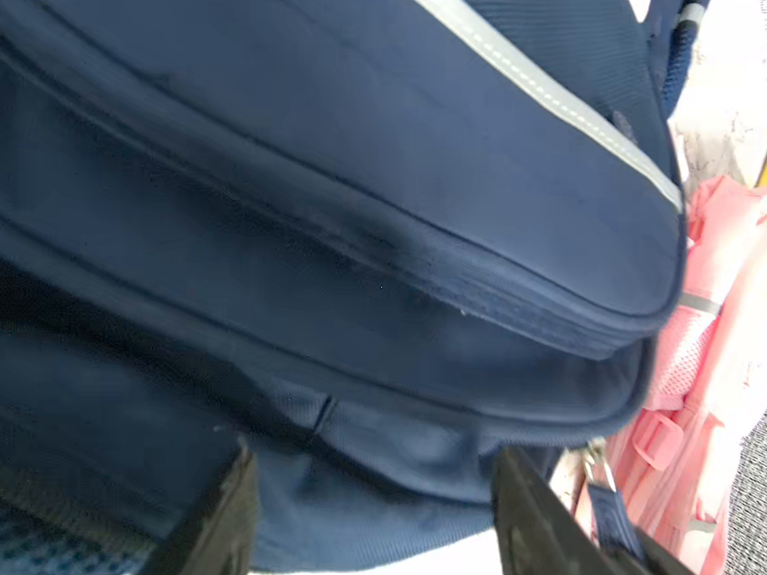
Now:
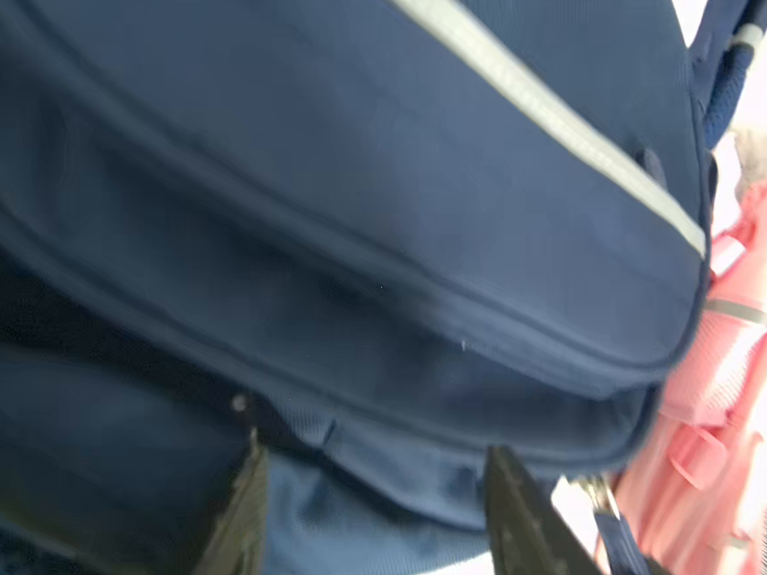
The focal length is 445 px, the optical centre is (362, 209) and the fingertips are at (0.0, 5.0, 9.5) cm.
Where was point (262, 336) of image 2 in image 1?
[247, 309]
